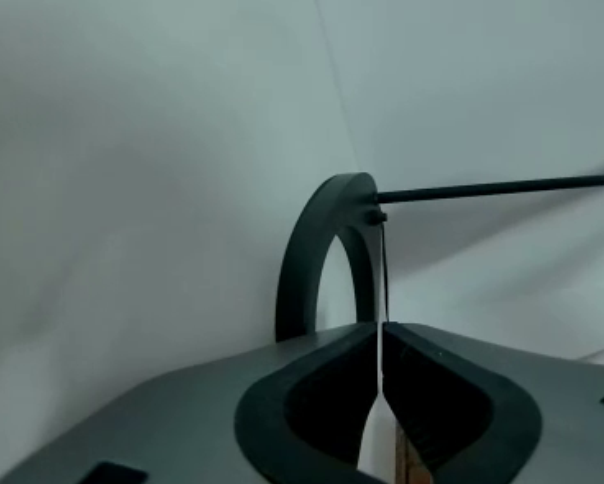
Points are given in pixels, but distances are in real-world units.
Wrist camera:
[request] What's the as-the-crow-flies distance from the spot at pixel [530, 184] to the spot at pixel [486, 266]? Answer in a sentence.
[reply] They're about 22.0 cm apart.
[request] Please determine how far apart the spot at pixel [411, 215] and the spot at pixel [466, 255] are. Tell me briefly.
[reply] Roughly 12.1 cm in a straight line.
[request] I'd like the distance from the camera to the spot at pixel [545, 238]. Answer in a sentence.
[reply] The camera is 25.6 cm from the spot at pixel [545, 238].
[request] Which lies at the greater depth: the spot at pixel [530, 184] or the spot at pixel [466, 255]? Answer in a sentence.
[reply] The spot at pixel [466, 255] is more distant.
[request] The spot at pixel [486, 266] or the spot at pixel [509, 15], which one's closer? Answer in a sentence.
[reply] The closer one is the spot at pixel [509, 15].
